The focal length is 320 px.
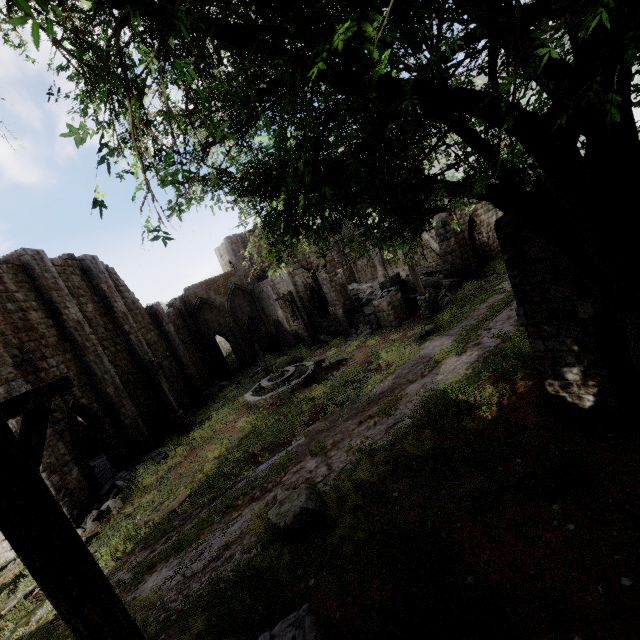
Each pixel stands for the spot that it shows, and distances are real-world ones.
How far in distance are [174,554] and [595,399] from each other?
10775 millimetres

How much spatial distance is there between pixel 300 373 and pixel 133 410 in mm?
9842

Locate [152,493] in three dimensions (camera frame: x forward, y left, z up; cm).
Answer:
(1243, 651, -674)

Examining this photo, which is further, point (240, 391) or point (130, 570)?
point (240, 391)

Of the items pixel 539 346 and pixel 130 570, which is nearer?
pixel 539 346

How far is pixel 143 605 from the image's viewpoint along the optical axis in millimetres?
7246

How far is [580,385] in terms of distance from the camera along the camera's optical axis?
667 cm

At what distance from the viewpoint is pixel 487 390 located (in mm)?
9086

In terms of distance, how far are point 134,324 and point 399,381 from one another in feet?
61.3

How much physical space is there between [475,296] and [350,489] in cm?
1426

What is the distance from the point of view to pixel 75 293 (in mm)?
18375

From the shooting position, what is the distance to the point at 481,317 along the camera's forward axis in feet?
47.7

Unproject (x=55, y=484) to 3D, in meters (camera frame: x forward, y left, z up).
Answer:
(12.45, 10.29, -6.40)

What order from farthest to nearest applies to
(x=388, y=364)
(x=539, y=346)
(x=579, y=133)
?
(x=388, y=364) → (x=539, y=346) → (x=579, y=133)

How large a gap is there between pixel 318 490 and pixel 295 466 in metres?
2.27

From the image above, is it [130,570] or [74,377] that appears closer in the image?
[130,570]

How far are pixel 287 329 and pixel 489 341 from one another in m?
22.3

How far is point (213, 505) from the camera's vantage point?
959cm

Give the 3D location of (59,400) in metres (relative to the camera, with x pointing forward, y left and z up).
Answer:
(14.63, 11.91, -3.68)

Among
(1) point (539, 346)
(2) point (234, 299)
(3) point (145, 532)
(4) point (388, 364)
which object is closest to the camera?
(1) point (539, 346)

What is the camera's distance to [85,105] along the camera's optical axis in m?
2.33

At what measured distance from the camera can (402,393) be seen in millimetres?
11203

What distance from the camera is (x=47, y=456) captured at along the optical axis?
497 inches
